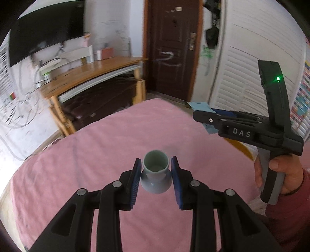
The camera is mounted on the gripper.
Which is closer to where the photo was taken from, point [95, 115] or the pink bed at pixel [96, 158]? the pink bed at pixel [96, 158]
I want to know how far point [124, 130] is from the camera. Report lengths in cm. 27.7 centimetres
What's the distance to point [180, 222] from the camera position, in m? 0.136 metres
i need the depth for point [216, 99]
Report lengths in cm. 91.0 centimetres
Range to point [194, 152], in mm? 236 millimetres
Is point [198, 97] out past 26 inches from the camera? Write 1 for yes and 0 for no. 1
